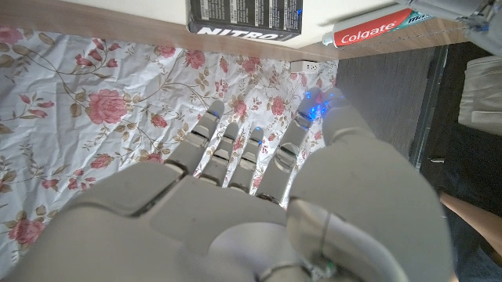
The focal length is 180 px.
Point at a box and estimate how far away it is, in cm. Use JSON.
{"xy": [265, 19], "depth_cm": 19.4}
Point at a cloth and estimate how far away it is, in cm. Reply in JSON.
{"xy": [105, 99], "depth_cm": 43.4}
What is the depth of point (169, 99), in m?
0.523
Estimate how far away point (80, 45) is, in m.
0.394
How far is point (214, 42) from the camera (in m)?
0.467
